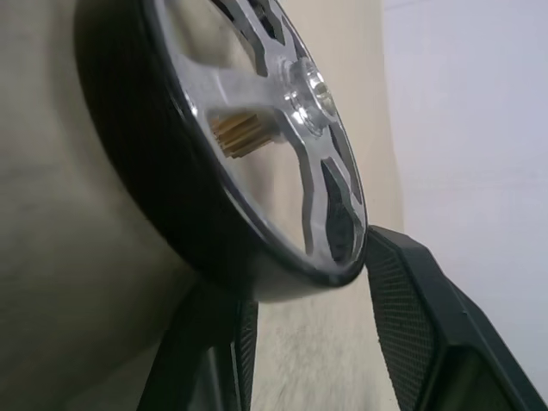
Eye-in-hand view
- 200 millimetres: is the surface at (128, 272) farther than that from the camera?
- nope
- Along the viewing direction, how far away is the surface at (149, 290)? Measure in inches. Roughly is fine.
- 3 inches
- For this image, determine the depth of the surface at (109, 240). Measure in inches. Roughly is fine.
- 3 inches
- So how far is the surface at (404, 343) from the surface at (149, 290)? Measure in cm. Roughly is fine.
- 5 centimetres
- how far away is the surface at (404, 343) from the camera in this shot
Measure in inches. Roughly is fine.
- 3 inches
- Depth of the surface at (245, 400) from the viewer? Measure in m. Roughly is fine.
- 0.07 metres
